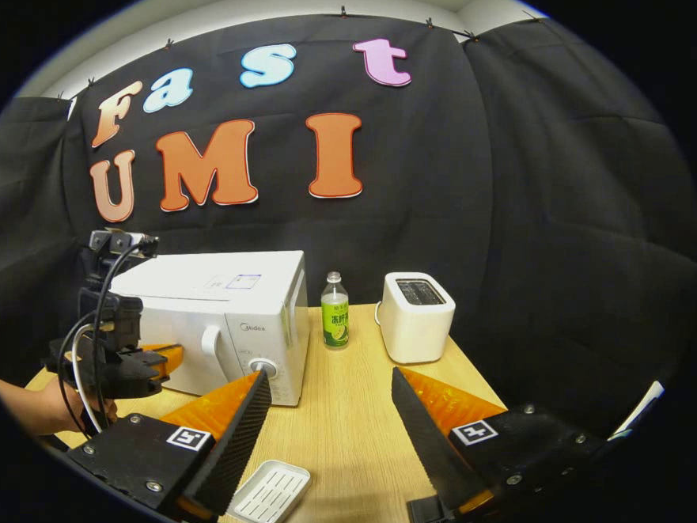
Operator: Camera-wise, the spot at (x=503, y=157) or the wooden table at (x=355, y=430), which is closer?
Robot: The wooden table at (x=355, y=430).
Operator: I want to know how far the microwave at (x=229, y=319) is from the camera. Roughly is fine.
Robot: About 297 mm.
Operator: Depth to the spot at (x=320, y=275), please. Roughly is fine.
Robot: About 771 mm.
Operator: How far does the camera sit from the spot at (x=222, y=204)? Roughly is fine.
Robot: About 662 mm.
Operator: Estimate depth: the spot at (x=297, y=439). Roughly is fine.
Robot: About 301 mm.
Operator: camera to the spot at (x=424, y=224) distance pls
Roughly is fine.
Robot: About 748 mm.
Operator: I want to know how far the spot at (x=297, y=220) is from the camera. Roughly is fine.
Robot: About 709 mm.
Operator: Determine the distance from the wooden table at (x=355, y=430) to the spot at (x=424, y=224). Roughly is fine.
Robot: About 649 mm.
